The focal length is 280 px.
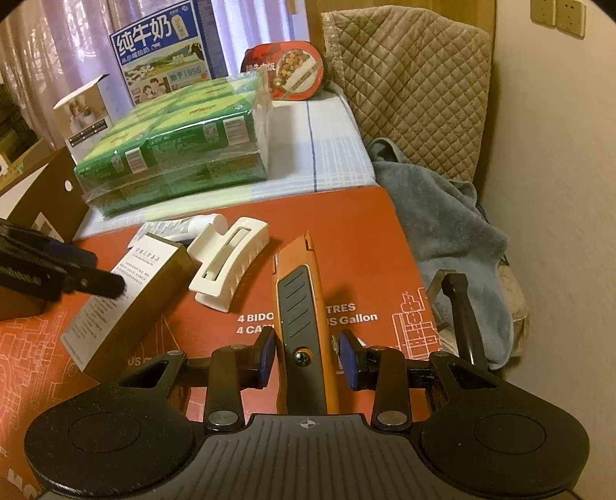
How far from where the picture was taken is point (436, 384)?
0.244 feet

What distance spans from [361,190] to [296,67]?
0.355 meters

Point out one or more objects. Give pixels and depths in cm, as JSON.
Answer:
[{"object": "red food bowl", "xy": [297, 73], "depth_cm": 47.9}, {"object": "blue milk carton", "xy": [166, 50], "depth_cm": 42.1}, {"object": "quilted cushion", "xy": [408, 89], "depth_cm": 55.1}, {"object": "white tube", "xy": [181, 227], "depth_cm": 27.7}, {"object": "small white box", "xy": [83, 115], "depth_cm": 42.9}, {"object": "white printed label", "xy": [131, 300], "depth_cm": 20.4}]

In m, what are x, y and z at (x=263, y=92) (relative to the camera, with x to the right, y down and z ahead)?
(-0.065, -0.251, 0.363)

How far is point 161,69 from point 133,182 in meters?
0.359

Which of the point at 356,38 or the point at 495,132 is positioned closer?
the point at 356,38

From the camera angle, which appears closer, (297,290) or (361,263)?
(297,290)

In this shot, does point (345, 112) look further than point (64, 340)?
Yes

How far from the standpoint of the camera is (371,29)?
0.456 metres

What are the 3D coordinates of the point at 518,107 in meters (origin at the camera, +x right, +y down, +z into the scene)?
(0.524, -0.395, 0.493)

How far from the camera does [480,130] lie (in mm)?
600

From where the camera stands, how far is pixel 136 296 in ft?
0.680

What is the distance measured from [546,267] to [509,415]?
71.9 cm

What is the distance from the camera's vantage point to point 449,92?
1.787 ft

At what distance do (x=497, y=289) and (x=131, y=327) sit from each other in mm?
645

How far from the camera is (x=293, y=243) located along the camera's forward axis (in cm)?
16.2

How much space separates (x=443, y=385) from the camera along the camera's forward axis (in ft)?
0.223

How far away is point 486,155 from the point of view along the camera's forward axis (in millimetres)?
692
